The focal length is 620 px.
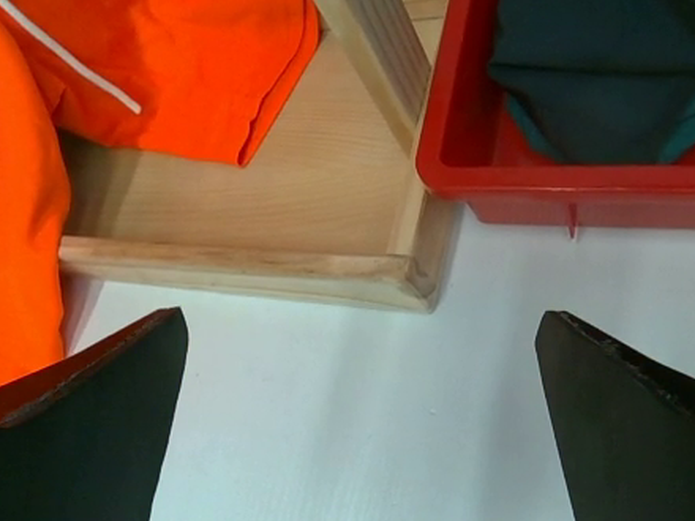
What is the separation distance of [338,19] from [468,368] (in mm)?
201

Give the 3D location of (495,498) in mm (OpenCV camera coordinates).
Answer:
(81, 131, 319)

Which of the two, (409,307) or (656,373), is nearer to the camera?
(656,373)

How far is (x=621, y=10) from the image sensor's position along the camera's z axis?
30.8cm

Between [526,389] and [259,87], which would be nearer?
[526,389]

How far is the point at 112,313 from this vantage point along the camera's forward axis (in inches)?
18.73

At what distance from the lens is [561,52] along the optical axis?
32.9 cm

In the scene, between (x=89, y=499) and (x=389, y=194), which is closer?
(x=89, y=499)

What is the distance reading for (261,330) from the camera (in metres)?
0.420

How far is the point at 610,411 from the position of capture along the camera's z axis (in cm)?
10.7

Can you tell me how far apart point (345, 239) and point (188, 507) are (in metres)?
0.211

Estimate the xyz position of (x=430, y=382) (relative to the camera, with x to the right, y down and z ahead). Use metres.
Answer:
(0.049, 0.073, 0.355)

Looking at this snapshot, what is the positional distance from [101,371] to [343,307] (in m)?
0.296

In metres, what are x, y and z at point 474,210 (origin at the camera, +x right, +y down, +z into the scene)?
(0.074, -0.029, 0.357)

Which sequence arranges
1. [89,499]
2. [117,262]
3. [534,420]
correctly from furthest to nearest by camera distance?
[117,262] → [534,420] → [89,499]

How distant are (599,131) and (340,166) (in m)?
0.183

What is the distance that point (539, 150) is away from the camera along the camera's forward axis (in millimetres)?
367

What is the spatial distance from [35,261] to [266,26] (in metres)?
0.266

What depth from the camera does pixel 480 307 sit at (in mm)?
360

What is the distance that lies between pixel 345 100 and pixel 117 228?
0.220 metres

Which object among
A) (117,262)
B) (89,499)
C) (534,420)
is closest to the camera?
(89,499)

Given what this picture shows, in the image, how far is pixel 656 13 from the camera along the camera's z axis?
300 millimetres

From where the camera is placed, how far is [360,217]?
417 mm
